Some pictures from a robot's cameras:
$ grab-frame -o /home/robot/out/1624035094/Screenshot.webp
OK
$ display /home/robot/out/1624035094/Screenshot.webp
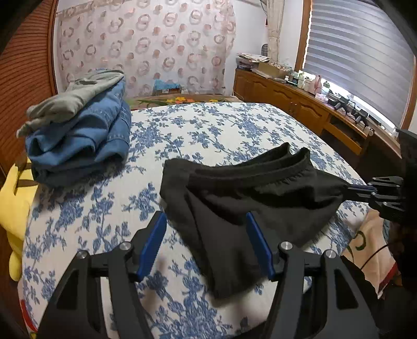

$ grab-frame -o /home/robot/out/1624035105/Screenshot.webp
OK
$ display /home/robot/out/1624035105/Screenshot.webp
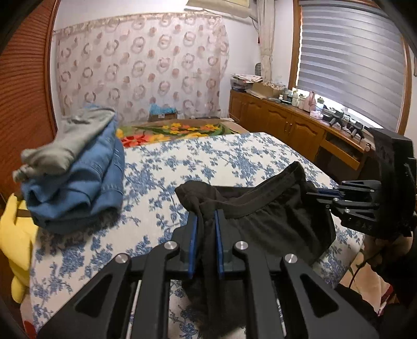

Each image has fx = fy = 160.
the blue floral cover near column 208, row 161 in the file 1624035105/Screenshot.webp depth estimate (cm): 36.8
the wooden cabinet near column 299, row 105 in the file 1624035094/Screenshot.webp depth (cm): 123.9
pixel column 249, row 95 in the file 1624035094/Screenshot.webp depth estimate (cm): 191.7
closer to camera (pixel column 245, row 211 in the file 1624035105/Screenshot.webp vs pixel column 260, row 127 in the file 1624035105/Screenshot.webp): pixel column 245, row 211 in the file 1624035105/Screenshot.webp
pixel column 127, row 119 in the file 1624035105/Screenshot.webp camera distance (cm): 180.8
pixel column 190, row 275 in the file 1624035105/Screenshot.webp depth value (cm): 6.2
